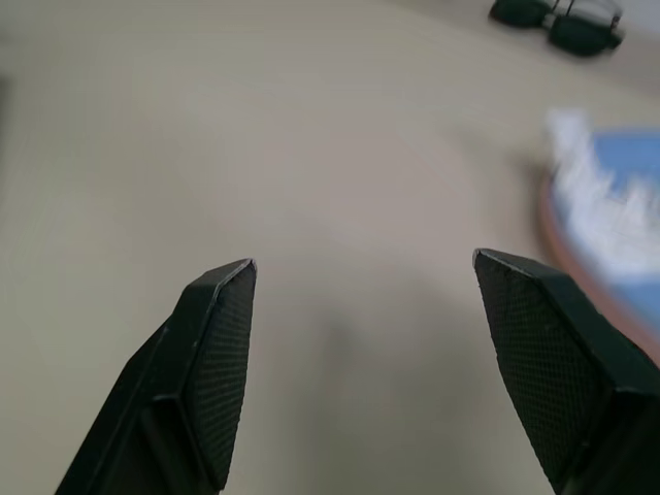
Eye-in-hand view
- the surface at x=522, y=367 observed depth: 3.0 inches.
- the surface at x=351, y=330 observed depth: 5.7 inches.
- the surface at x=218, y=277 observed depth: 3.2 inches.
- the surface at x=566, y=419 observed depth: 2.5 inches.
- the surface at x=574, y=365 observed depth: 2.4 inches.
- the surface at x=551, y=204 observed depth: 8.4 inches.
